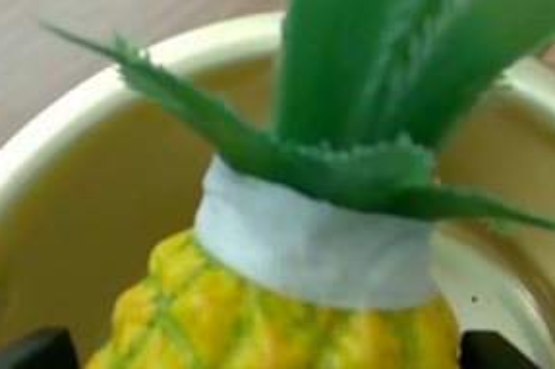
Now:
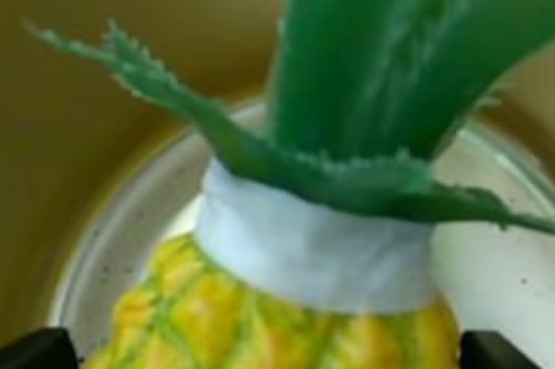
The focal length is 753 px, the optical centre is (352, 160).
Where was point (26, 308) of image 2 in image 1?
out of view
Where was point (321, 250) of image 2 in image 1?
moved
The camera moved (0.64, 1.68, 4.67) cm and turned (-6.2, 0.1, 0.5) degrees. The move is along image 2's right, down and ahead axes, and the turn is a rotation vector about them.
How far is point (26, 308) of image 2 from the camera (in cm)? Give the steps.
Same point in image 1: out of view, so can't triangulate
Depth ≈ 15.4 cm
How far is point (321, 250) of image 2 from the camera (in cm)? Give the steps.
Same point in image 1: it moved, so can't triangulate
Depth ≈ 8.8 cm
